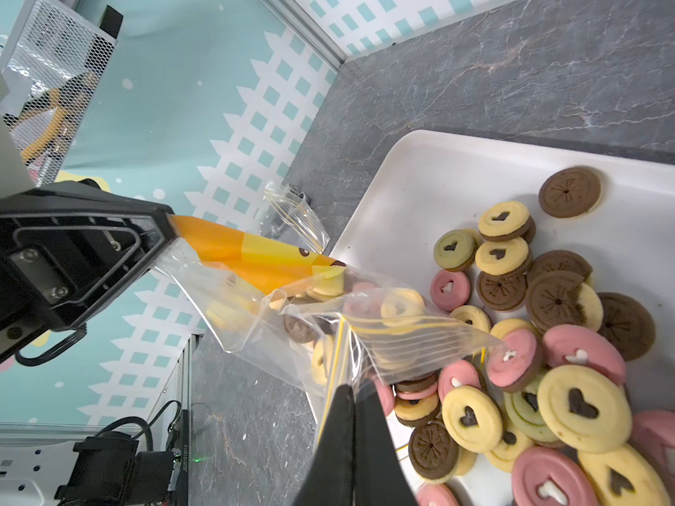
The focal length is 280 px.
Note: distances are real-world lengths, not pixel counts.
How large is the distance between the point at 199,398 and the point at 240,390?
0.17 meters

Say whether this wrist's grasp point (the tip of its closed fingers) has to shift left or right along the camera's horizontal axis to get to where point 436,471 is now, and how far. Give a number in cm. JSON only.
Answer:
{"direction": "right", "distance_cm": 5.0}

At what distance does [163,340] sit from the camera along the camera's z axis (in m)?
0.73

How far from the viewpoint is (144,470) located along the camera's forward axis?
0.45 metres

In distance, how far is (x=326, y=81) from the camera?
0.67m

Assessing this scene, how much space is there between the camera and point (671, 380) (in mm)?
117

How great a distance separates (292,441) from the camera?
30.3 centimetres

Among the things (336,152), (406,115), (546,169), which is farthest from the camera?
(336,152)

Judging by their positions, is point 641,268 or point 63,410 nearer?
point 641,268

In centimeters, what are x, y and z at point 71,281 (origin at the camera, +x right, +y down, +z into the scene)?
(-14.1, 1.4, 15.8)

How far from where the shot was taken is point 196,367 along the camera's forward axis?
62.8cm

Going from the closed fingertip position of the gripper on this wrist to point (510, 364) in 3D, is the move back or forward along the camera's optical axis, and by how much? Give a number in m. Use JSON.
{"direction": "forward", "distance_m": 0.047}

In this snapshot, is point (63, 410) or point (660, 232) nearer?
point (660, 232)

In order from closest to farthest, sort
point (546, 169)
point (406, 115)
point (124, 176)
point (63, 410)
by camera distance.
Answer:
point (546, 169) < point (406, 115) < point (124, 176) < point (63, 410)

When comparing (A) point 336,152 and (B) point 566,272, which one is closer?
(B) point 566,272

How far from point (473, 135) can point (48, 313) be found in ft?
1.05

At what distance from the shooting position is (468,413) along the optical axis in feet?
0.50

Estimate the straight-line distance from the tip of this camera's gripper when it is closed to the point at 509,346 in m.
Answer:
0.10

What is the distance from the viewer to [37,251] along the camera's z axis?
0.15m

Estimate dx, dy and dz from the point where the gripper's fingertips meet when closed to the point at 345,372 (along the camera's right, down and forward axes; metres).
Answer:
(-0.002, -0.009, 0.003)

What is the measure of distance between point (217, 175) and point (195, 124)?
10.4 cm

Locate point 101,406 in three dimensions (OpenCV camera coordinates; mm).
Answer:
(-565, 342, 720)

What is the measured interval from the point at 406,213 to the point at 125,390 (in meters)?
0.82

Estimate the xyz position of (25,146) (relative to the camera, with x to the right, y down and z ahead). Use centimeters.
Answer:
(-42.4, -13.6, 40.4)

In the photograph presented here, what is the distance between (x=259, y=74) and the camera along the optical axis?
614mm

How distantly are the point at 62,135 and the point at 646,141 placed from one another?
25.03 inches

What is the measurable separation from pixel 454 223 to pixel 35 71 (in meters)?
0.55
